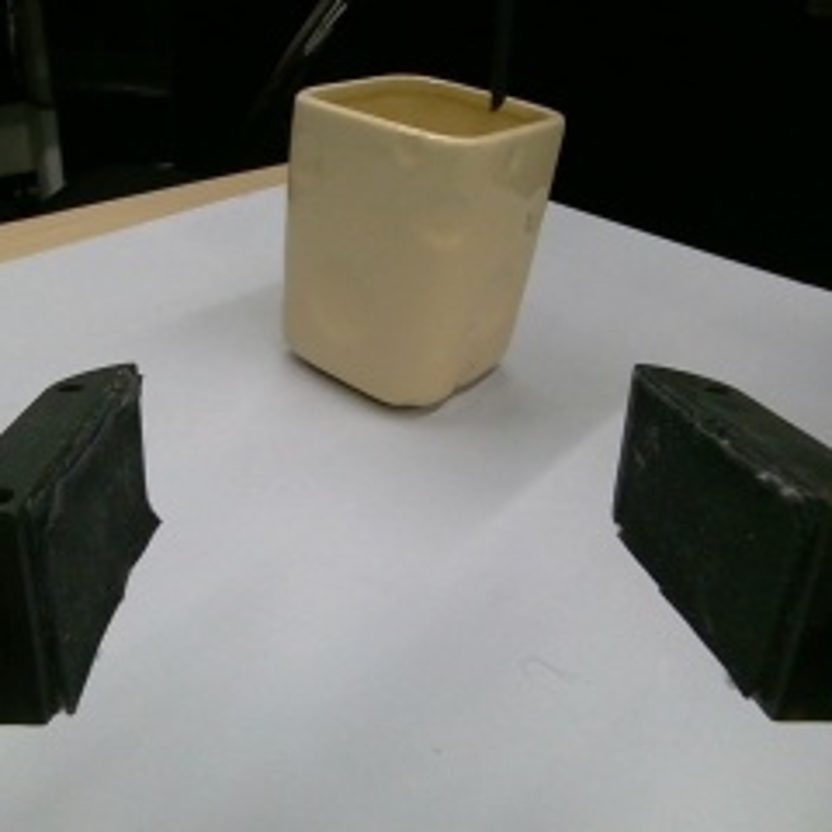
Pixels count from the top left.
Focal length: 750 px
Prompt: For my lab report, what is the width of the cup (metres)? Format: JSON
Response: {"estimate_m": 0.10}

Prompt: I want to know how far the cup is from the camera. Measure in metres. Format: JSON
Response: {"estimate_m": 0.25}

